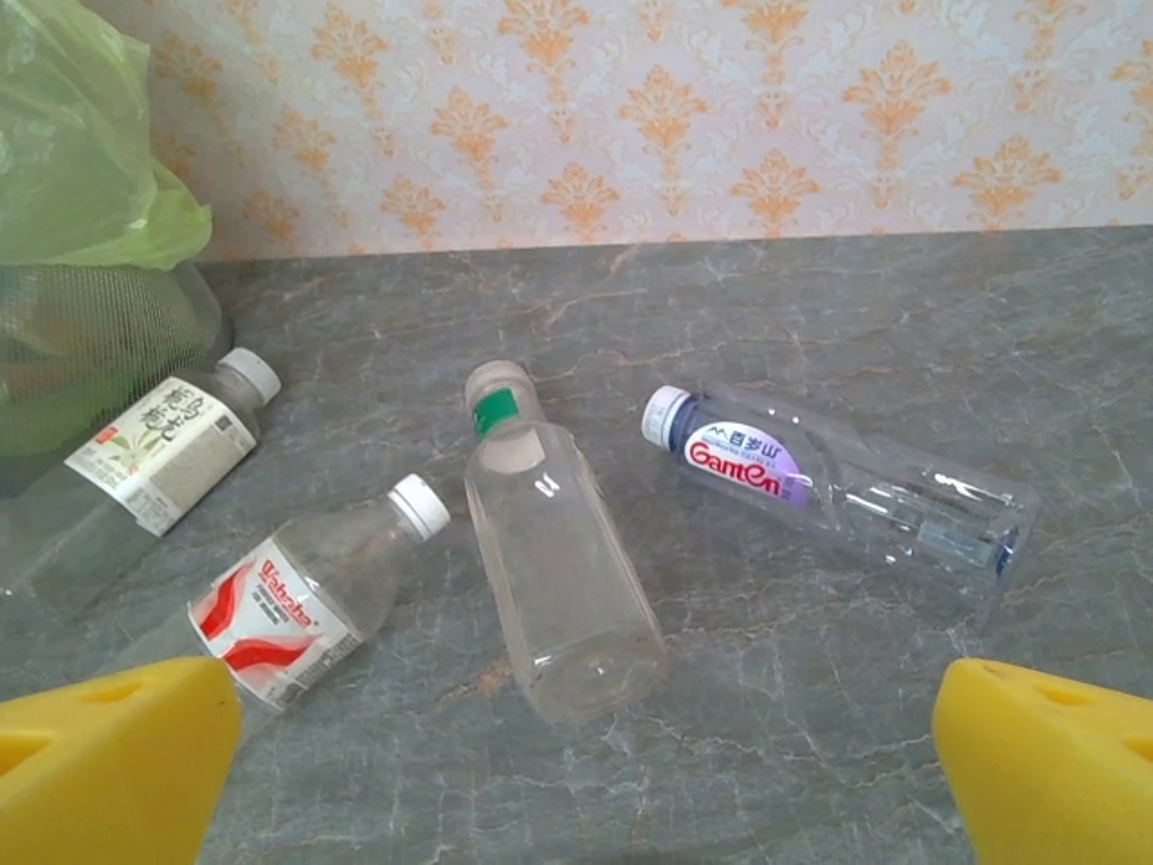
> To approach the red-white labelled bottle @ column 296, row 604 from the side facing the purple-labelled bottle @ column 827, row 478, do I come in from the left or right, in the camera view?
right
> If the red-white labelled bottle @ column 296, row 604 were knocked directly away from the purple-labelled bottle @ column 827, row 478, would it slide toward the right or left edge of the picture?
left
